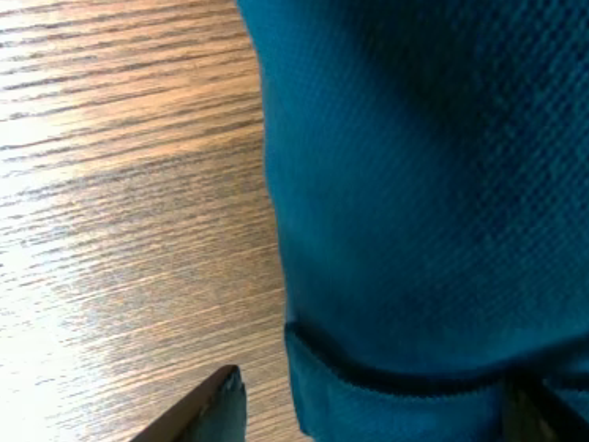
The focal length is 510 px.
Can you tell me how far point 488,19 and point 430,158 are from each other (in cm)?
2.1

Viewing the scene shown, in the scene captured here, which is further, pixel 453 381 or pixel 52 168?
pixel 52 168

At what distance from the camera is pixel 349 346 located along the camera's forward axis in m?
0.10

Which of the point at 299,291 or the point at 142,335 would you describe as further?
the point at 142,335

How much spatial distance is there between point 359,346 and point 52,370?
9.1 centimetres

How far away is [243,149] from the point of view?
0.13 meters

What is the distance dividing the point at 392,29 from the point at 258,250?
3.38 inches

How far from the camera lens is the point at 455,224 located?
0.08 m

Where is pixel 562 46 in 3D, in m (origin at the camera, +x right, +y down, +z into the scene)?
(0.035, -0.023, 0.062)

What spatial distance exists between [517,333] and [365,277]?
0.090 ft

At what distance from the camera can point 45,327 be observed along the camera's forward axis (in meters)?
0.14

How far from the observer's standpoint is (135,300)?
0.14m

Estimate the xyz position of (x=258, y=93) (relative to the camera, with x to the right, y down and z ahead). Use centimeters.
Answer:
(-0.8, -3.0, 12.3)

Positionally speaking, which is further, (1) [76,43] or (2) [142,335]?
(2) [142,335]

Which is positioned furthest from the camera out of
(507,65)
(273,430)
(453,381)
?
(273,430)

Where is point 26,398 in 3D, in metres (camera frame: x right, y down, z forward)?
(-0.069, 0.047, 0.147)

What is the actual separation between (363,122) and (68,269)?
91 millimetres

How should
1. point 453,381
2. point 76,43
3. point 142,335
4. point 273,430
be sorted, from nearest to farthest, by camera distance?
1. point 453,381
2. point 76,43
3. point 142,335
4. point 273,430

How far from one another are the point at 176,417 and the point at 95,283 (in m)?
0.07

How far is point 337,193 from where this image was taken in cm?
8.3

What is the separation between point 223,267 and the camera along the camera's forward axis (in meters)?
0.14

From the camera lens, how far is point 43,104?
0.381 ft

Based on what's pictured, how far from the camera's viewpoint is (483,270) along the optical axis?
3.11 inches
